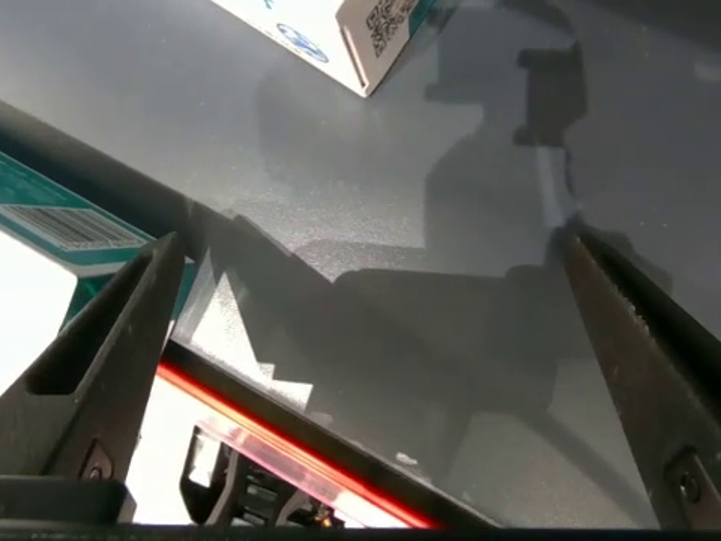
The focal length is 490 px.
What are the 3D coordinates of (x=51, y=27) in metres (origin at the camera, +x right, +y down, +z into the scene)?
(-0.106, -0.084, 0.162)

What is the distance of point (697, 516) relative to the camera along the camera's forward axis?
0.079 meters

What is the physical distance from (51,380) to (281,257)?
0.284 feet

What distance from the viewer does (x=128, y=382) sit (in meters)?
0.092

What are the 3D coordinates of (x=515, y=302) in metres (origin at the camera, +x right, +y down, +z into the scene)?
(0.047, 0.010, 0.151)

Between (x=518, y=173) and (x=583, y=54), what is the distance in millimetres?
39

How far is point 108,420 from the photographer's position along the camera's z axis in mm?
82

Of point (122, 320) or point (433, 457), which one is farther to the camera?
point (433, 457)

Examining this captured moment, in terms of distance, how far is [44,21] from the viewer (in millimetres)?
162

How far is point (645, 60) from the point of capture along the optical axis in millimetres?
146

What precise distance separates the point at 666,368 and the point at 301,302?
101 mm

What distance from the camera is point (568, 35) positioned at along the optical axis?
14.8 cm

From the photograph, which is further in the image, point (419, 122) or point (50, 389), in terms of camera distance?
point (419, 122)

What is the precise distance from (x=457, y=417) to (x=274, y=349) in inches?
2.40

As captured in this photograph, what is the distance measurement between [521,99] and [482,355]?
78 millimetres

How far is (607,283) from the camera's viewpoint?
0.107 meters

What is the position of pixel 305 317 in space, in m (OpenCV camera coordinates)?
(-0.018, 0.015, 0.157)

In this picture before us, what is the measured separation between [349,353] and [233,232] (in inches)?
2.13

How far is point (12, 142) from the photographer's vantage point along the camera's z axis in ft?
0.521

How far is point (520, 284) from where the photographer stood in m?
0.150

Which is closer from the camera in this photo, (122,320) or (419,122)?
(122,320)
